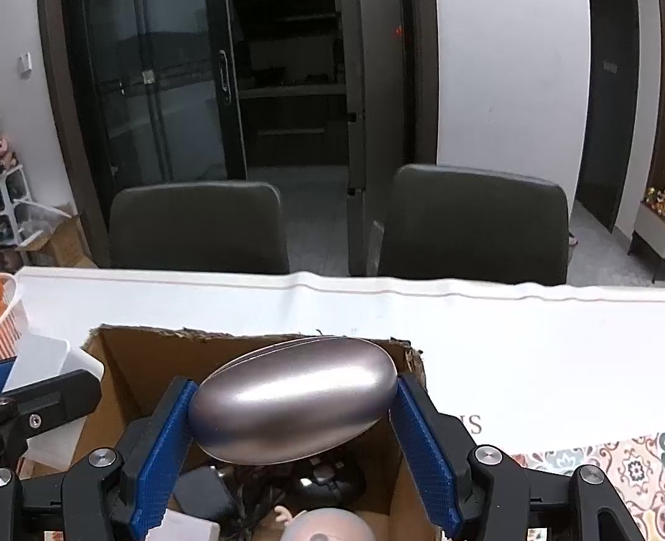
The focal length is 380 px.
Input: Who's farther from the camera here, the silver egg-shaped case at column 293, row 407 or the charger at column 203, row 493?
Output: the charger
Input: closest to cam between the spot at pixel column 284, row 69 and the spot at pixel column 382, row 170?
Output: the spot at pixel column 382, row 170
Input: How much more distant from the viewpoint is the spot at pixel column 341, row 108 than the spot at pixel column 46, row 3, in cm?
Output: 200.9 cm
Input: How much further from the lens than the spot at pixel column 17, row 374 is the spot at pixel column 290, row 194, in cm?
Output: 262.5 cm
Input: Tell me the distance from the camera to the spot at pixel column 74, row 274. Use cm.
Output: 59.7 cm
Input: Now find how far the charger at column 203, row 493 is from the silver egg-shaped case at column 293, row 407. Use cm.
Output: 21.6 cm
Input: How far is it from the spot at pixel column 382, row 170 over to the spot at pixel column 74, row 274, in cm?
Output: 122.8 cm
